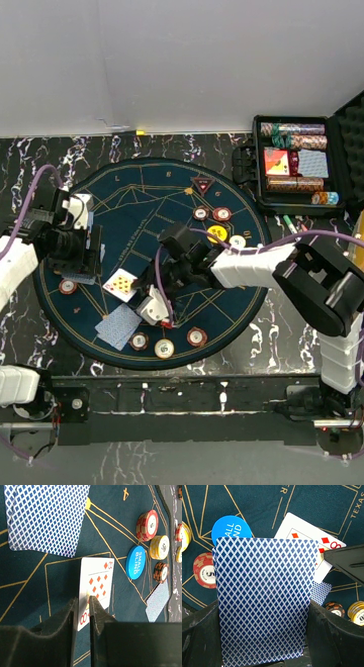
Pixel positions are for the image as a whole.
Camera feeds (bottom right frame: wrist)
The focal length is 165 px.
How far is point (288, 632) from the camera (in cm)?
12.2
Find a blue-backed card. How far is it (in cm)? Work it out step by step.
Location: (262, 576)
Edges: (218, 602), (311, 594)
Span in the image = sqrt((311 - 218)**2 + (602 - 594)**2) = 93 px
True span ~ 6.4 cm
Depth = focal length * true span / span in the image = 165 * 6.4 / 93 = 11.4 cm
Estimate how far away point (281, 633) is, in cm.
12.1
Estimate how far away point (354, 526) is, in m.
0.237
